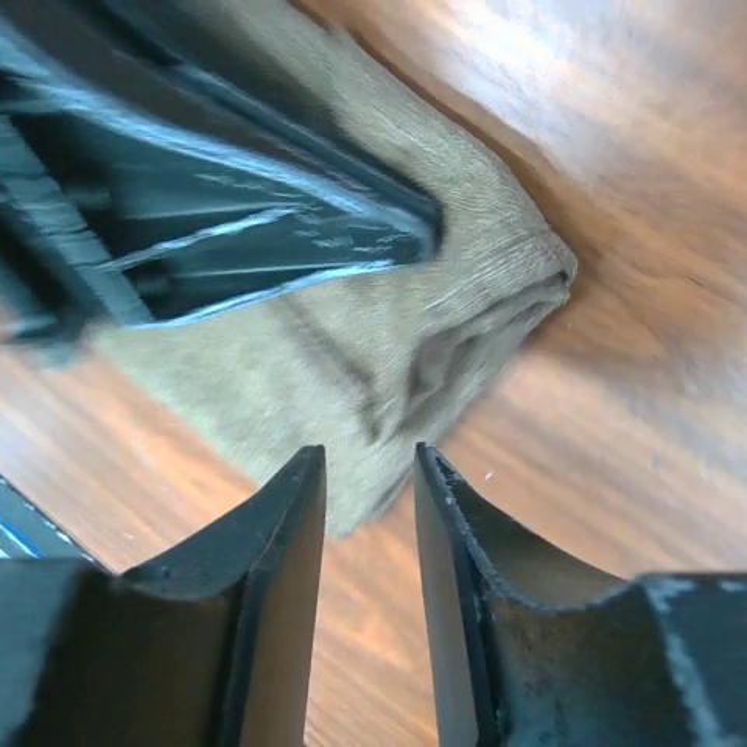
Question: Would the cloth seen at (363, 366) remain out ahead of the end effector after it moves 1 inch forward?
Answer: Yes.

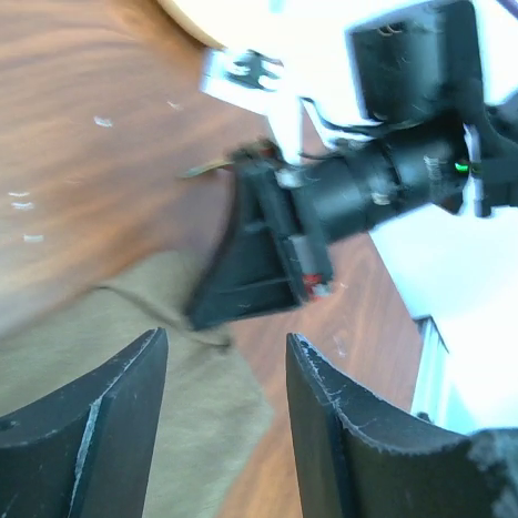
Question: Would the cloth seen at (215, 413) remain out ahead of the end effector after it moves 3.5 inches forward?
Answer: No.

